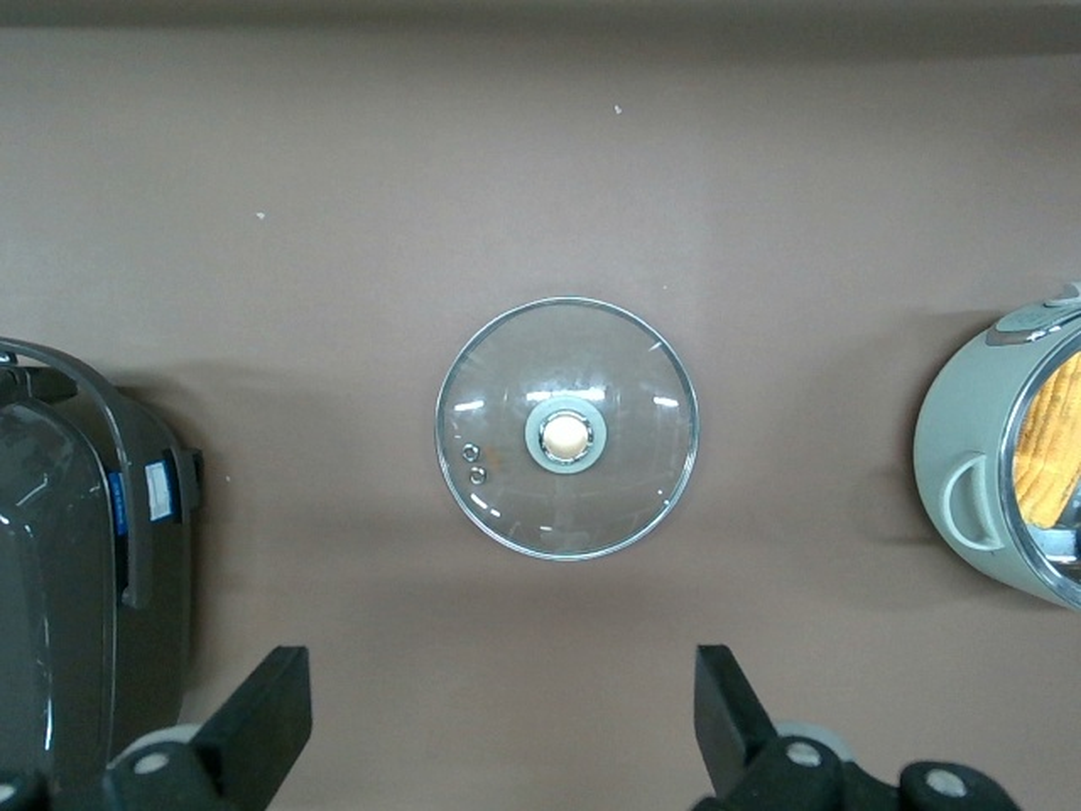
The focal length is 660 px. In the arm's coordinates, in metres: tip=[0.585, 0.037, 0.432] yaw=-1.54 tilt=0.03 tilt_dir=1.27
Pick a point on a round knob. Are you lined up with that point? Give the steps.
Round knob: at (564, 435)
Spot straight below the gripper: (548, 445)
Offset right in the picture: about 0.015 m
Offset up in the picture: about 0.011 m
Picture right, in the arm's axes = (cos(yaw), sin(yaw)) = (cos(-1.54), sin(-1.54)) = (0.031, -1.000)
Picture up, in the arm's axes = (-sin(yaw), cos(yaw)) = (1.000, 0.031)
Move = offset right * picture right + offset up * picture up = 0.015 * (0.031, -1.000) + 0.011 * (1.000, 0.031) = (0.011, -0.015) m
Target = tip + move = (0.585, 0.037) + (0.011, -0.015) = (0.596, 0.022) m
Length of the move = sqrt(0.011^2 + (-0.015)^2) = 0.019 m
Lined up (within 0.02 m)? 0.019 < 0.02, so yes
